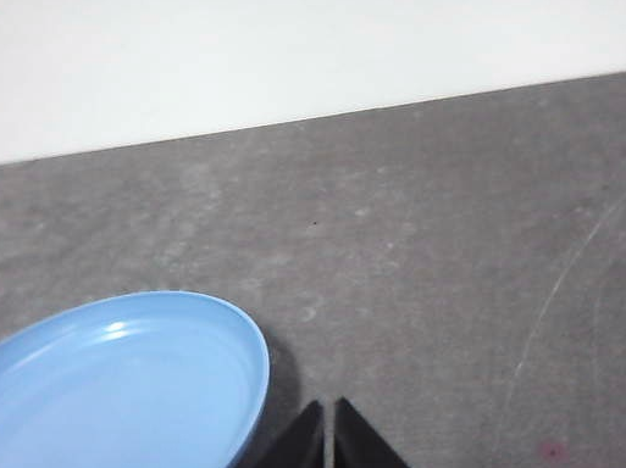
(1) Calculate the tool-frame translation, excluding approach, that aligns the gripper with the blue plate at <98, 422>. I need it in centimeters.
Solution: left 12.5 cm; down 10.6 cm
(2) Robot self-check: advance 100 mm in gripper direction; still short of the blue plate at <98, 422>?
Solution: yes
